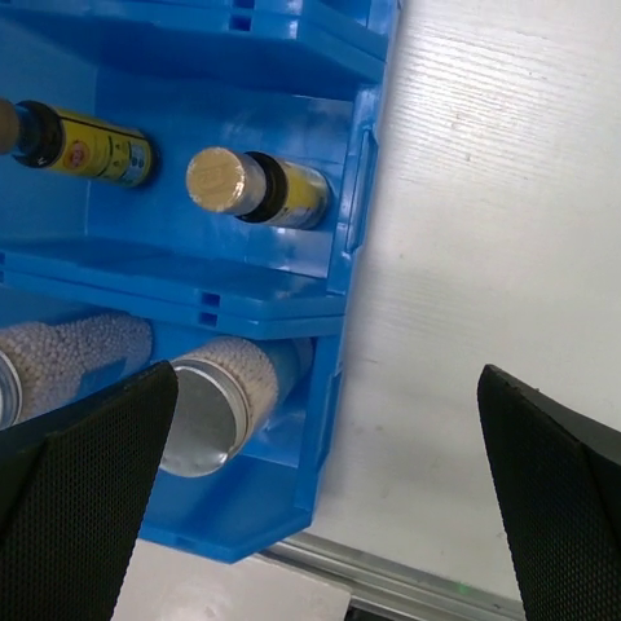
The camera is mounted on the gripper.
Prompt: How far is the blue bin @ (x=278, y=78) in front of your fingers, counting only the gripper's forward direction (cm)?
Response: 23.2cm

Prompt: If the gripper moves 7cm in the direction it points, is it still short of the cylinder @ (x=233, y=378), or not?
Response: No

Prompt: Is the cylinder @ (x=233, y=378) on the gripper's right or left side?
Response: Left

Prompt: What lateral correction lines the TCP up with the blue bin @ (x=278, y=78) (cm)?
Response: Left: 3.8cm

